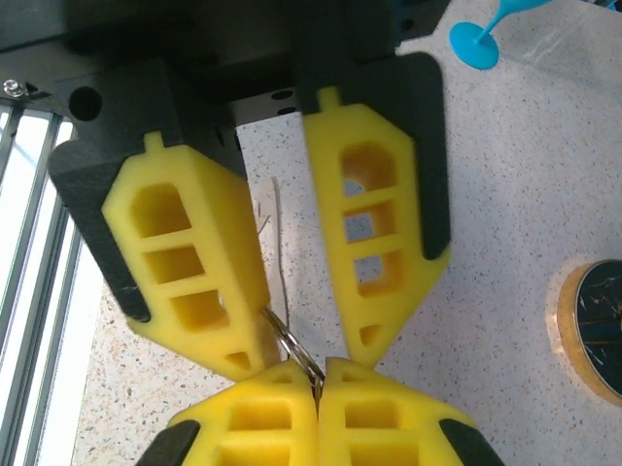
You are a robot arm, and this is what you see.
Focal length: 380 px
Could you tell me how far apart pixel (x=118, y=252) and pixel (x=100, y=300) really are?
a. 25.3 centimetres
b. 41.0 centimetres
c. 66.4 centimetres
a. 25.3 centimetres
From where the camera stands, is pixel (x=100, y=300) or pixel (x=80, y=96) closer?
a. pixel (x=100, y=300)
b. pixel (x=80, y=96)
b. pixel (x=80, y=96)
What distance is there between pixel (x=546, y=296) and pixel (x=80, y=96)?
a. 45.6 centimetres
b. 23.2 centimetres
a. 45.6 centimetres
